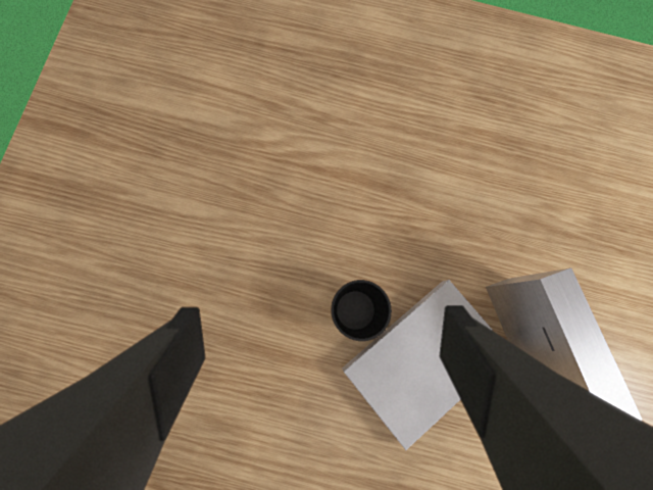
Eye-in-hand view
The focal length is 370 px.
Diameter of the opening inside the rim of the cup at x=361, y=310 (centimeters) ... 5 cm
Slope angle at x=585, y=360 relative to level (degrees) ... 0°
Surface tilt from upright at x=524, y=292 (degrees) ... 0°
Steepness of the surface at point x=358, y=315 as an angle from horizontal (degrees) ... 0°
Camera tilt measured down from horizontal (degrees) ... 80°
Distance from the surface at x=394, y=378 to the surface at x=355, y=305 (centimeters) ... 8 cm
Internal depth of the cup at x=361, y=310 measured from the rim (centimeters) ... 5 cm
